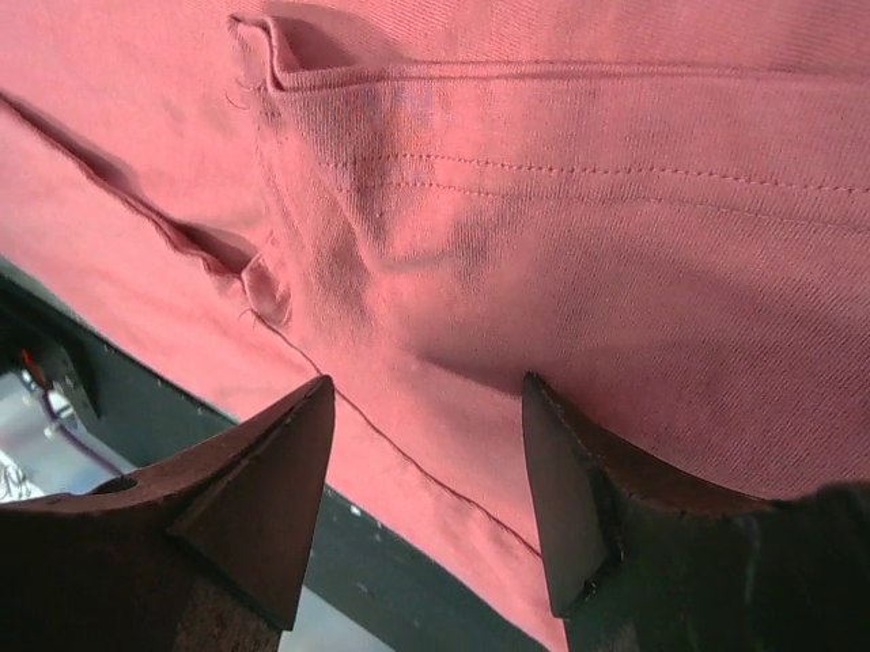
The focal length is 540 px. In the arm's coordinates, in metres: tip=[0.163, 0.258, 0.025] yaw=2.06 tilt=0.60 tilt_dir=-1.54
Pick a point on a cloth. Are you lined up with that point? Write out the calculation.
Cloth: at (424, 203)
Spot straight below the gripper: (442, 373)
Offset right in the image ≈ -0.005 m
Offset up in the image ≈ 0.051 m
Image right, in the arm's axes = (cos(yaw), sin(yaw)) = (cos(2.06), sin(2.06)) = (-0.470, 0.883)
Image up, in the arm's axes = (-sin(yaw), cos(yaw)) = (-0.883, -0.470)
Move = offset right · image right + offset up · image up = -0.005 · (-0.470, 0.883) + 0.051 · (-0.883, -0.470) = (-0.043, -0.028) m
New position = tip + move = (0.163, 0.258) + (-0.043, -0.028) = (0.120, 0.230) m
Distance to move = √((-0.043)² + (-0.028)²) = 0.051 m
Lined up (within 0.02 m)? 0.051 ≥ 0.02, so no
